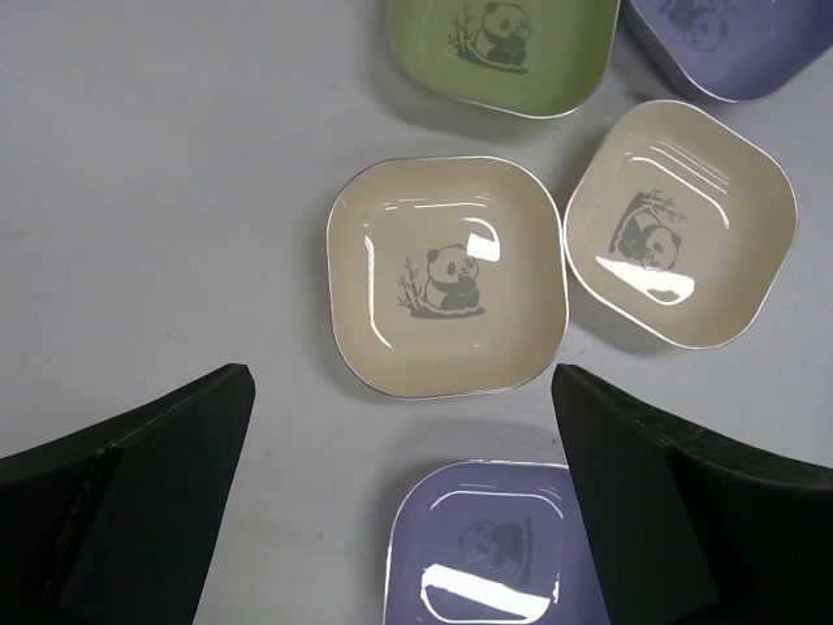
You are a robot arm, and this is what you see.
Identify which of the cream panda-printed plate at (447, 254) and the green plate at (522, 57) is farther from the gripper's fingertips.
green plate

From the lavender plate at (490, 547), is the green plate at (522, 57) down or up in the frame?
up

gripper close to the lavender plate at (490, 547): should it move right or left to back off?
left

